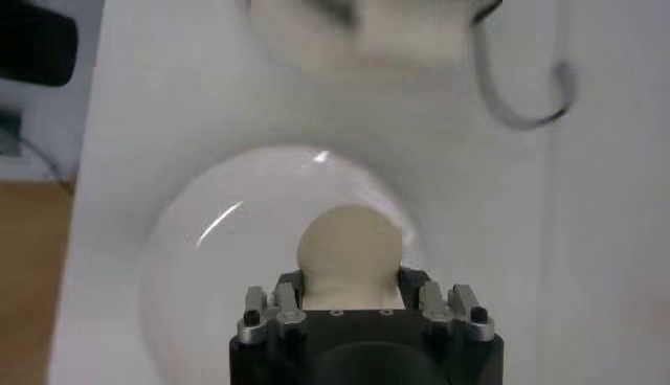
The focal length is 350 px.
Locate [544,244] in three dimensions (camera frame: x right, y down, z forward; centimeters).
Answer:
(30.2, 6.6, 50.0)

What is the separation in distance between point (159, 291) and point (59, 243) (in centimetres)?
87.5

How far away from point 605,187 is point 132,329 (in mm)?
662

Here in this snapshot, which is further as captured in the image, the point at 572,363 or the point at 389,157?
the point at 572,363

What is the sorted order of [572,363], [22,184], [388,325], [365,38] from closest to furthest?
[388,325]
[365,38]
[572,363]
[22,184]

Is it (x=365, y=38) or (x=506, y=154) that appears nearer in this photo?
(x=365, y=38)

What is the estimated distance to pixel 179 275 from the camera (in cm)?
36.2

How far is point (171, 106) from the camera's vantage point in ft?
1.224

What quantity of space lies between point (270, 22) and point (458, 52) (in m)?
0.251

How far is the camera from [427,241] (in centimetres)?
44.9

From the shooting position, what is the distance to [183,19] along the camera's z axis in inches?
14.91

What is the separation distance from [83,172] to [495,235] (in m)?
0.505

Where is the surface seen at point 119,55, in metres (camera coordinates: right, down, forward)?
(-0.231, -0.152, 0.362)

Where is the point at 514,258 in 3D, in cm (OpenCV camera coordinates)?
(25.1, 8.5, 48.7)

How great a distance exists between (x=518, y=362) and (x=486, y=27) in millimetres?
477

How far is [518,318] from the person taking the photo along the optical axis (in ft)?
1.601

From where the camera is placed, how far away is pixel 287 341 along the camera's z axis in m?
0.145

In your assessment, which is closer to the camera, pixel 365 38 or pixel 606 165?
pixel 365 38

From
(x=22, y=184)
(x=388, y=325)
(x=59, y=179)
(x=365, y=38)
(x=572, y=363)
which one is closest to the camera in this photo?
(x=388, y=325)

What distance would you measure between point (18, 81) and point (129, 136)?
644 mm

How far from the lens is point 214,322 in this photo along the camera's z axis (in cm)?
37.3

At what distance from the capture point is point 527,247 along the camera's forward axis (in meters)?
0.492

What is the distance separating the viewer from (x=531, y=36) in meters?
0.501
